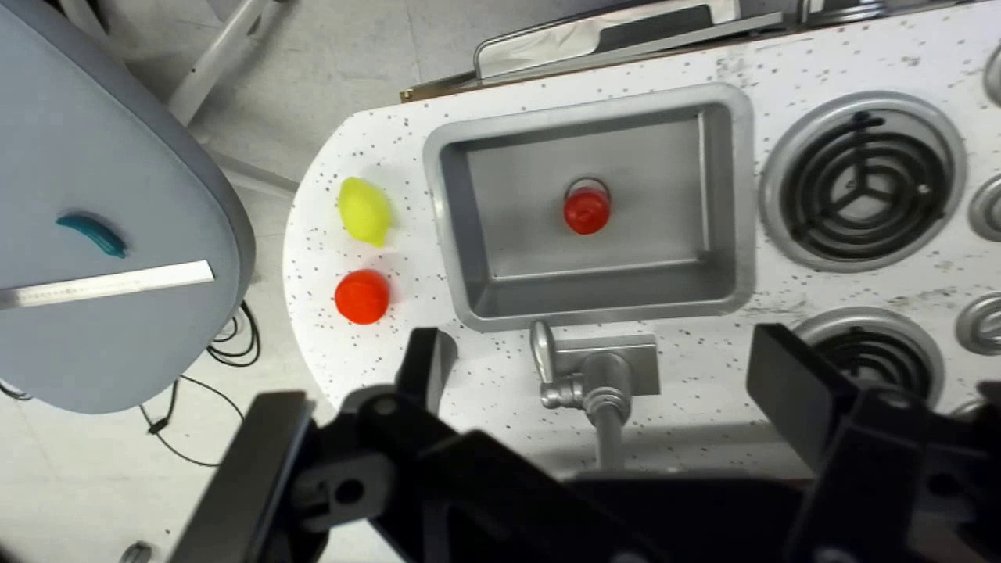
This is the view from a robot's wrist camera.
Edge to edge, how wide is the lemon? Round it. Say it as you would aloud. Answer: Four centimetres
